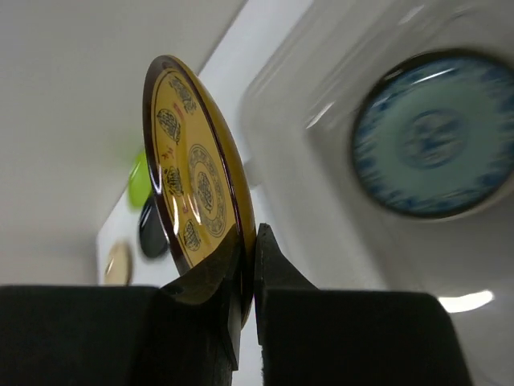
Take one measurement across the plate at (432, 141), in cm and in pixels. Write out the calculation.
Physical size ≈ 14.4 cm
Opposite edges: (432, 52), (432, 218)
Apparent size = 218 - 52 = 166 px
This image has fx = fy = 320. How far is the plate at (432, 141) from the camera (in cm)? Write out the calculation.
Depth = focal length · physical size / apparent size = 320 · 14.4 / 166 = 27.8 cm
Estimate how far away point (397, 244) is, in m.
0.299
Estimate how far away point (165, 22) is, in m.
0.561
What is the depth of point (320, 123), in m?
0.388
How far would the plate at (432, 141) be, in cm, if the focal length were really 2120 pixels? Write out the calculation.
Depth = focal length · physical size / apparent size = 2120 · 14.4 / 166 = 183.9 cm
